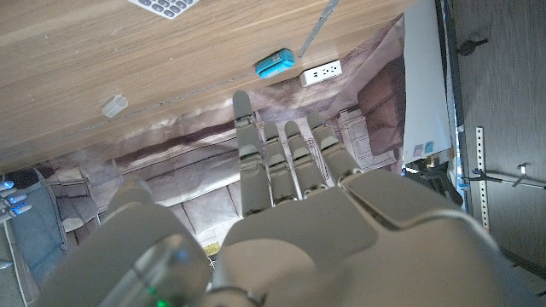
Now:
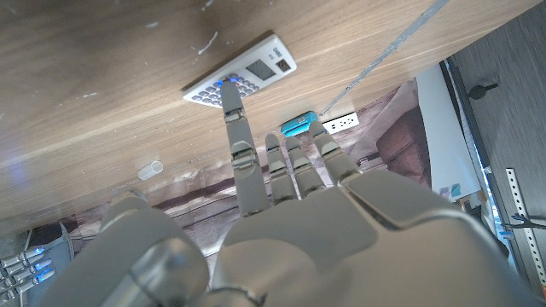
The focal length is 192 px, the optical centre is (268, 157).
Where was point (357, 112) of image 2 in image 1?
[341, 61]
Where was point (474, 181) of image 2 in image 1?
[447, 139]
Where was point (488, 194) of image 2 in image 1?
[456, 151]
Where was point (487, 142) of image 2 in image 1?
[466, 102]
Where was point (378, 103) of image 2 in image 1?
[363, 51]
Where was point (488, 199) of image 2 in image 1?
[455, 155]
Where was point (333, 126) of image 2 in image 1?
[315, 74]
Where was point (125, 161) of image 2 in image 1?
[80, 90]
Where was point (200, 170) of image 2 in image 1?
[178, 117]
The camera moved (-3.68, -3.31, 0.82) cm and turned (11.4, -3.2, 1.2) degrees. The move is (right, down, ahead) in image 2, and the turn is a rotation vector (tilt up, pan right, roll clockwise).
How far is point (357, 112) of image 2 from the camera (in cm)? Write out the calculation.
Match in image 1: (341, 61)
Lens distortion: small, but non-square pixels can throw off triangulation
Depth: about 77.2 cm
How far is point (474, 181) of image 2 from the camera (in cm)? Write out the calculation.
Match in image 1: (447, 139)
Lens distortion: small
Without the rotation = (447, 139) rotated by (-11.4, 3.2, -1.2) degrees = (468, 173)
Disparity in y = 173 - 181 = -8 px, too small to triangulate
Depth: about 148.6 cm
